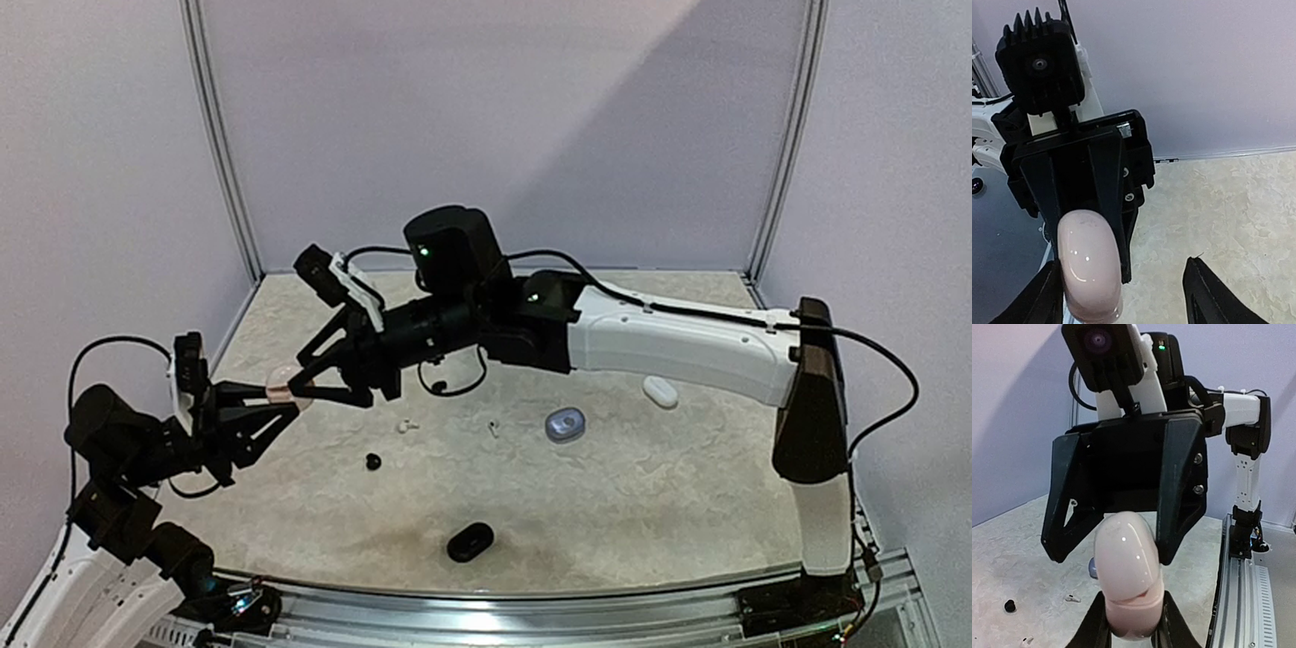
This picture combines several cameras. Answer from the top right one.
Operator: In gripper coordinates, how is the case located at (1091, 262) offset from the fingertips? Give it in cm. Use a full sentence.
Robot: To touch the case located at (1091, 262), the robot must shift its gripper 1.1 centimetres to the left, 1.2 centimetres up and 0.4 centimetres back.
